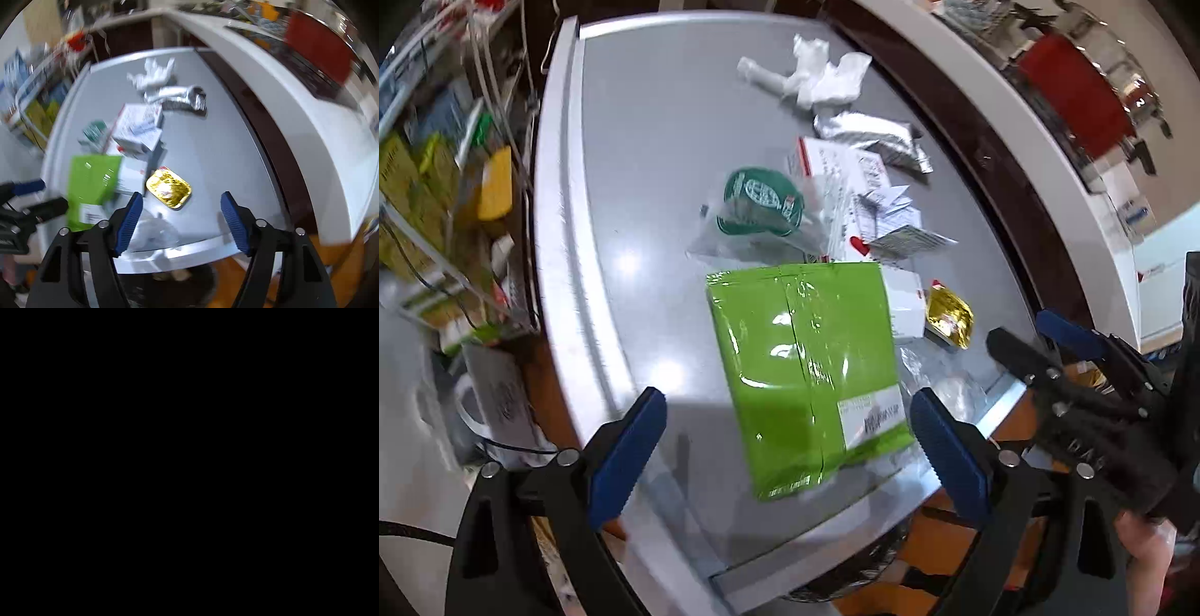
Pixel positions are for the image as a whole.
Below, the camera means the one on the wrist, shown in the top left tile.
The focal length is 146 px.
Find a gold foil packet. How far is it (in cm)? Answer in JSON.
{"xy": [168, 189], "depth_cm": 16.8}
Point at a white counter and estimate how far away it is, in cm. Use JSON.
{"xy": [296, 99], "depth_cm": 9.9}
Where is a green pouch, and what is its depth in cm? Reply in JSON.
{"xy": [92, 180], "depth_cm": 15.9}
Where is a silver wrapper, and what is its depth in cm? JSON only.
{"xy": [182, 96], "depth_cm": 23.0}
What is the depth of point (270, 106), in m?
0.138
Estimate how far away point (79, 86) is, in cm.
29.4
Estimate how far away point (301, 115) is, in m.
0.097
